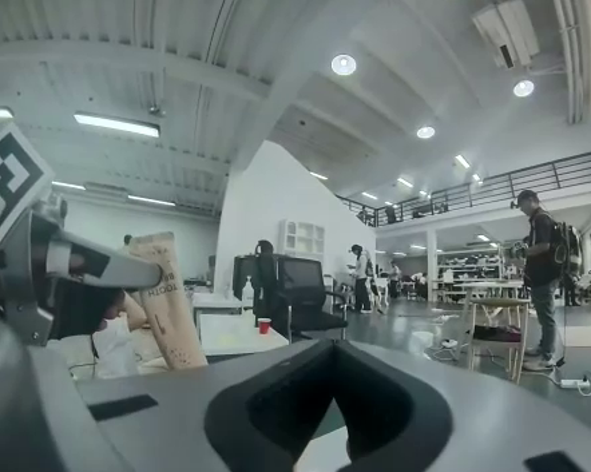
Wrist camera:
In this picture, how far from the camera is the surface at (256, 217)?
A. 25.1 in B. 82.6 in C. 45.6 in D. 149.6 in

D. 149.6 in

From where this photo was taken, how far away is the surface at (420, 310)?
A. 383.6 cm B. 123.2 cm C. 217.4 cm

A. 383.6 cm

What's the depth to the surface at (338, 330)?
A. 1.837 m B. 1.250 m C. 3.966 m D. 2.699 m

D. 2.699 m

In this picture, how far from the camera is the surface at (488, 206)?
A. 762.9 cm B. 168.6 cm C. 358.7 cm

C. 358.7 cm

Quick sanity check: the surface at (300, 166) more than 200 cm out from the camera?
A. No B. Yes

B. Yes

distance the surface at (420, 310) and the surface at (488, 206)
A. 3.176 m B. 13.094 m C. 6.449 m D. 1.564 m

A. 3.176 m

